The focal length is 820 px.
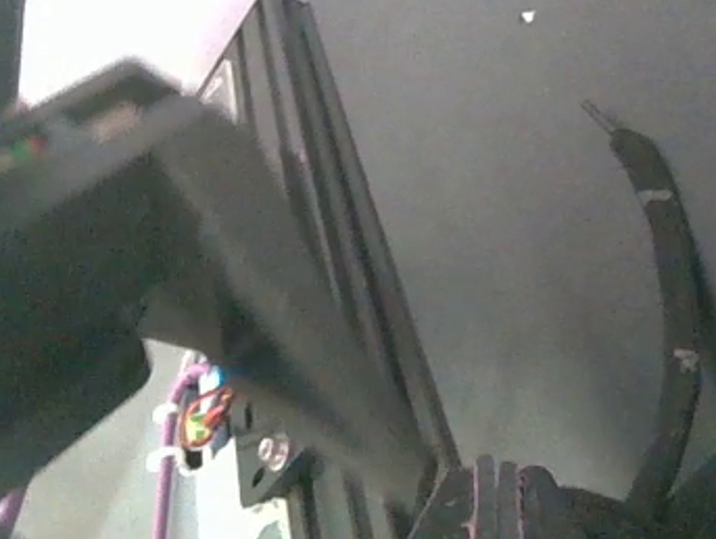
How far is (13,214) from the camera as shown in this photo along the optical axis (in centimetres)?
14.7

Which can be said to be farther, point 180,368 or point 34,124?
point 180,368

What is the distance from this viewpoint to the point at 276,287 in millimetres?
151

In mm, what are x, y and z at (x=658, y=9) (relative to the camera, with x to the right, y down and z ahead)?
(99, -86, 254)

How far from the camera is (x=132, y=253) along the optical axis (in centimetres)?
17.2

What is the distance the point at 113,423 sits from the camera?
58.8 centimetres

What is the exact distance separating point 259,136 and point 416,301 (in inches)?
9.08

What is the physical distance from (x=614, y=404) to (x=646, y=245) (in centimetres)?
4.7

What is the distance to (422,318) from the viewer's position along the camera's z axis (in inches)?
12.37

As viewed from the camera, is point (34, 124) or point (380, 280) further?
point (380, 280)

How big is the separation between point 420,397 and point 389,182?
11.2 cm

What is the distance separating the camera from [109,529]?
0.52 m

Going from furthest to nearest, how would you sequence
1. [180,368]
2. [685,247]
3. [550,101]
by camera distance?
[180,368], [550,101], [685,247]

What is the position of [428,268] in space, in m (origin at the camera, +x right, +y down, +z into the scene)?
(0.028, -0.001, 0.322)

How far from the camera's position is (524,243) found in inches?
10.89

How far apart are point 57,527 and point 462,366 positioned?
437 mm

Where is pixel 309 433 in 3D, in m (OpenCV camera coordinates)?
(-0.009, 0.033, 0.171)

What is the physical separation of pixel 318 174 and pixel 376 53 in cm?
7.1

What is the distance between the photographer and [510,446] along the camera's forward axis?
251 millimetres

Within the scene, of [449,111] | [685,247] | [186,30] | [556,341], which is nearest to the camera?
[685,247]

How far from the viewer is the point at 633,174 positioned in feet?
0.79

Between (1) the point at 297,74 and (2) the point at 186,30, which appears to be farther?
(2) the point at 186,30

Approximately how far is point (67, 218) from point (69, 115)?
2.4 centimetres
